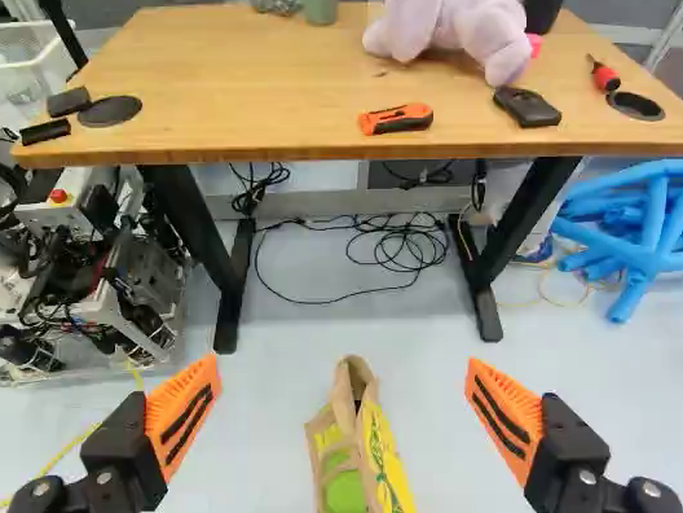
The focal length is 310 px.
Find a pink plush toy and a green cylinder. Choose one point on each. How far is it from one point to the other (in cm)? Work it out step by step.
Pink plush toy: at (472, 13), depth: about 46.6 cm
Green cylinder: at (317, 14), depth: about 59.8 cm
Offset across the image: about 27.7 cm
Depth offset = 59.8 - 46.6 = 13.2 cm
Total distance = sqrt(offset across the image^2 + depth offset^2) = sqrt(27.7^2 + 13.2^2) = 30.7 cm
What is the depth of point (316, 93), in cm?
46.7
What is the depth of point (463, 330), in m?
1.039
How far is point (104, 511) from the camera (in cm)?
9.4
